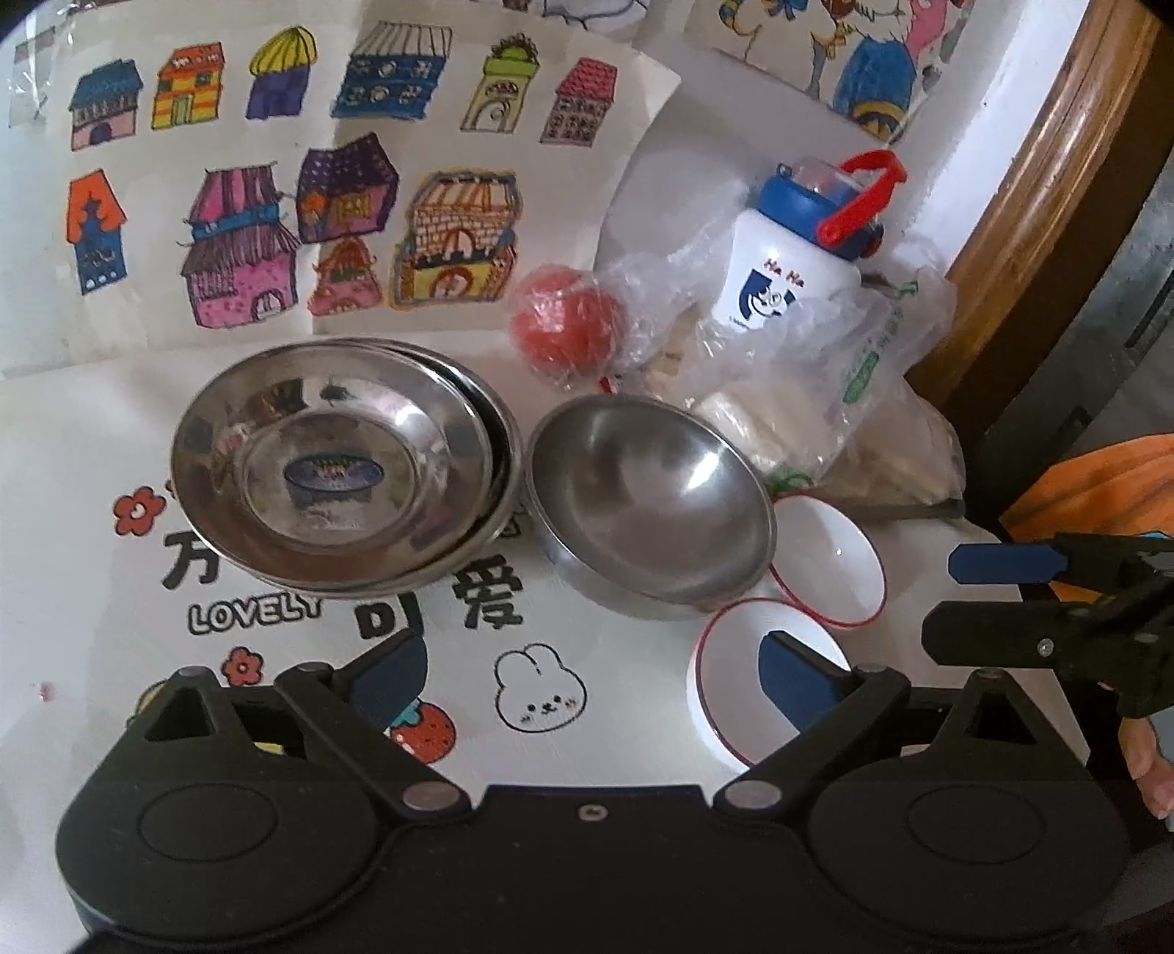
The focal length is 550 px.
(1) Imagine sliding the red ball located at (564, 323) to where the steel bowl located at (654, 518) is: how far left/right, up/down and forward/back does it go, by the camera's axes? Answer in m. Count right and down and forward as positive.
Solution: (+0.046, +0.115, -0.059)
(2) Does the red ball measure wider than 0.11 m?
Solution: no
